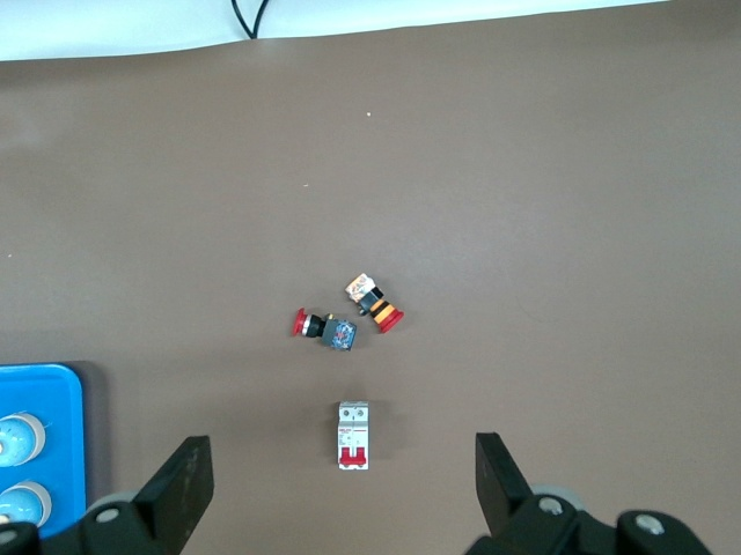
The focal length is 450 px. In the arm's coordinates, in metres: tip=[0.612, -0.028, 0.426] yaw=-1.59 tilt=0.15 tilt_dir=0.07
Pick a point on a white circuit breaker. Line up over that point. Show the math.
White circuit breaker: at (353, 435)
Spot straight below the gripper: (366, 336)
Gap right in the picture ≈ -0.015 m
Gap up in the picture ≈ -0.111 m
Picture right, in the arm's axes = (cos(yaw), sin(yaw)) = (cos(-1.59), sin(-1.59)) = (-0.019, -1.000)
Picture up, in the arm's axes = (-sin(yaw), cos(yaw)) = (1.000, -0.019)
Move = gap right × picture right + gap up × picture up = -0.015 × (-0.019, -1.000) + (-0.111) × (1.000, -0.019) = (-0.111, 0.017) m
Goal = tip + move = (0.612, -0.028) + (-0.111, 0.017) = (0.501, -0.011) m
Distance to move = √((-0.111)² + 0.017²) = 0.112 m
Lined up already (within 0.02 m)? 0.112 ≥ 0.02, so no
